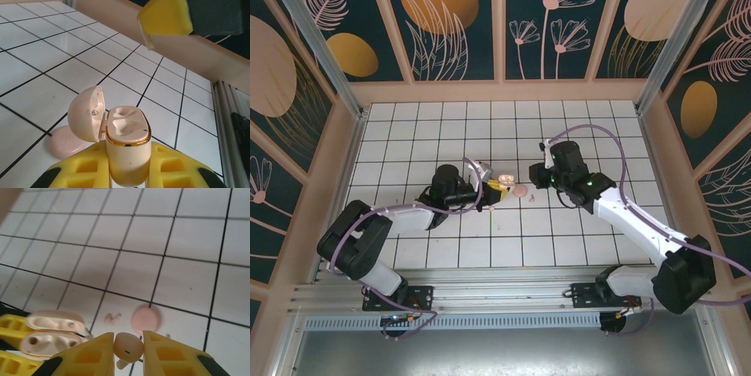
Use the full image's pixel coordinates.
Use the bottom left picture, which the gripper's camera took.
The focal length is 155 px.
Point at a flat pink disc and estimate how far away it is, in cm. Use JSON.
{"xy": [145, 319], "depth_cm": 26.1}
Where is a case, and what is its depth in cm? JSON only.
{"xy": [50, 337], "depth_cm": 14.1}
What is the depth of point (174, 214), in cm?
34.2
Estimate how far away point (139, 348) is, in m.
0.084
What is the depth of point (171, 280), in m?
0.290
